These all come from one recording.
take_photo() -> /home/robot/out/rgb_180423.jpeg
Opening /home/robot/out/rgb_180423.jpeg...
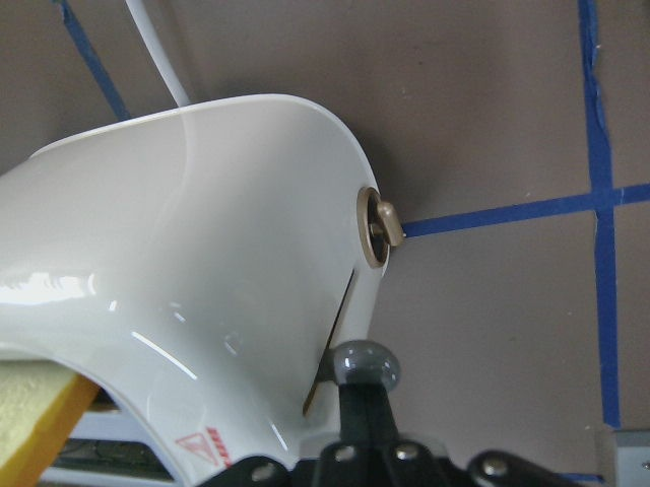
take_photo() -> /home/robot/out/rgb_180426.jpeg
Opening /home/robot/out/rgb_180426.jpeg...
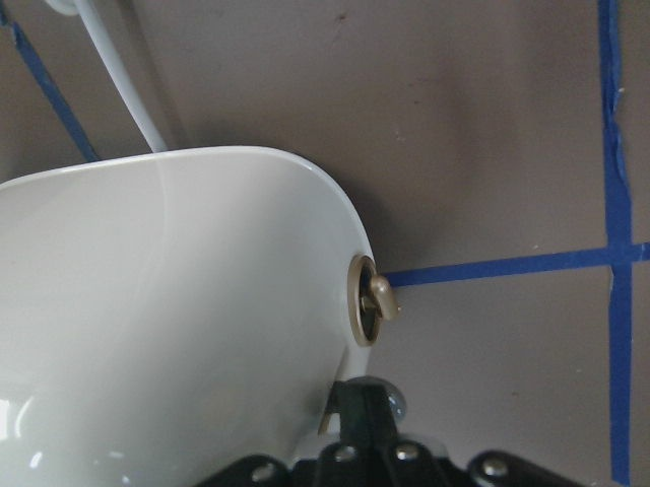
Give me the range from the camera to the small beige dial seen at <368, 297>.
20.7 centimetres
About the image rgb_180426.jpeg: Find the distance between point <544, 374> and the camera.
26.0 centimetres
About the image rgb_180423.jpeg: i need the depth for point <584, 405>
31.7 centimetres
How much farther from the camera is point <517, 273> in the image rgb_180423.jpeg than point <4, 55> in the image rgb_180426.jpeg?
4.4 centimetres
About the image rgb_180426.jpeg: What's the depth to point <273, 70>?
19.9 centimetres
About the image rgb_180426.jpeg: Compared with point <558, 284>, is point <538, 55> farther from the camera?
nope
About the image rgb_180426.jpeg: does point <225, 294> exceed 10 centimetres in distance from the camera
yep
